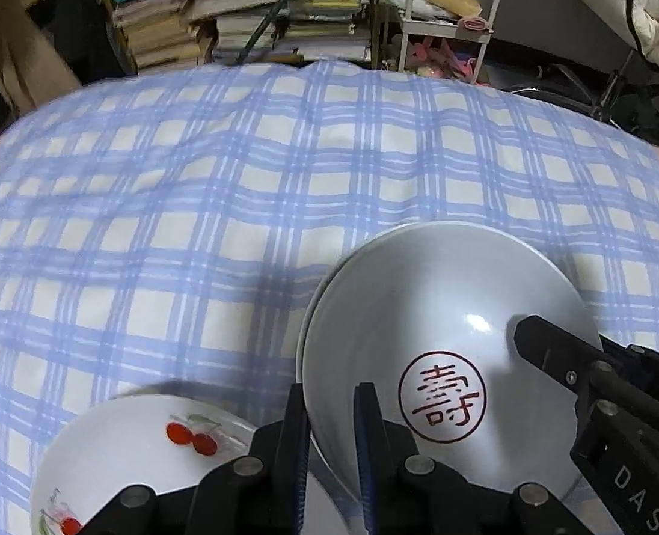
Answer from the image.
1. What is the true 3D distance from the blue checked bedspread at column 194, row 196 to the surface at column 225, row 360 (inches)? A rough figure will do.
5 in
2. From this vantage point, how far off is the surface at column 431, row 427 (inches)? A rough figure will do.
5 in
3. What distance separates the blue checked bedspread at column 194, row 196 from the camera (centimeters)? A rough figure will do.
24 cm
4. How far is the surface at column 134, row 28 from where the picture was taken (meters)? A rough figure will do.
0.71 m
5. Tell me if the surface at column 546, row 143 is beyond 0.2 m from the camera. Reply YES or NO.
YES
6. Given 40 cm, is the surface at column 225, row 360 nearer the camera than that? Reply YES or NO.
YES
